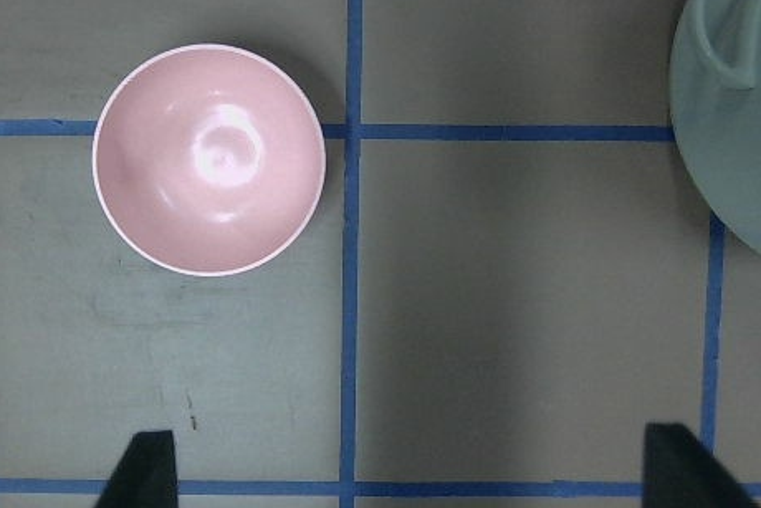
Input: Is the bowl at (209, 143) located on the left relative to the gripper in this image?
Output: Yes.
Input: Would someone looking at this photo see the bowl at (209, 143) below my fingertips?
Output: No.
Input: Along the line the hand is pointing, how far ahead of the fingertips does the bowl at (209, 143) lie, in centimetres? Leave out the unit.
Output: 34
